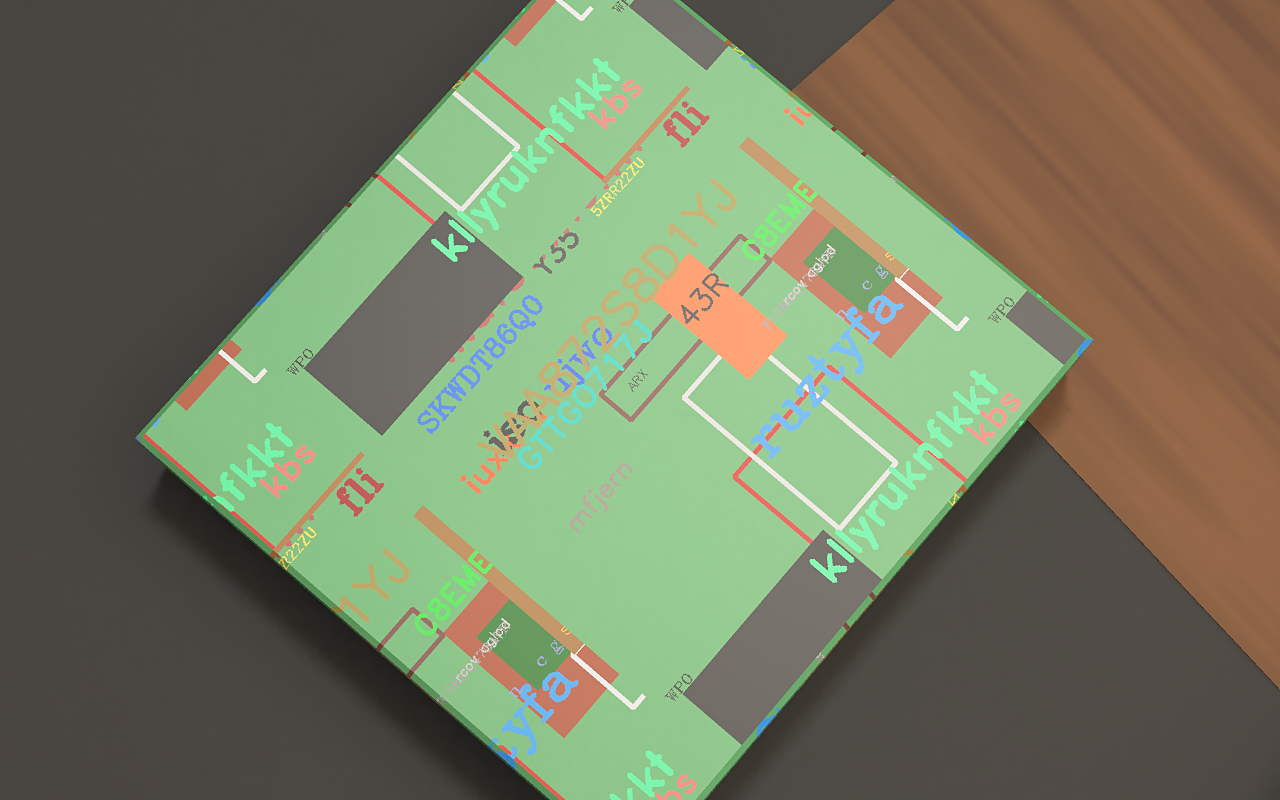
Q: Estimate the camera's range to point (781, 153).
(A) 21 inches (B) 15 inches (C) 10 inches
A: (B) 15 inches
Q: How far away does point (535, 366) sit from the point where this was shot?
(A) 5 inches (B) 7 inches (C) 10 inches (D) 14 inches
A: (D) 14 inches
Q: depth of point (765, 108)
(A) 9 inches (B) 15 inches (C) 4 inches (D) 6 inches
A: (B) 15 inches
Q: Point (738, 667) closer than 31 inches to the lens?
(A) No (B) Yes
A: (B) Yes
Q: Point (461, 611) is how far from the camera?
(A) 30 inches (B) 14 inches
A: (B) 14 inches
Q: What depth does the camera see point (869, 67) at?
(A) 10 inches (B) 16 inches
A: (B) 16 inches
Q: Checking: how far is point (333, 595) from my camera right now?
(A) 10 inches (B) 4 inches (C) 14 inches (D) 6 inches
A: (C) 14 inches
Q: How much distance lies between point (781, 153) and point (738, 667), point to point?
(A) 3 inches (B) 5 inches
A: (A) 3 inches
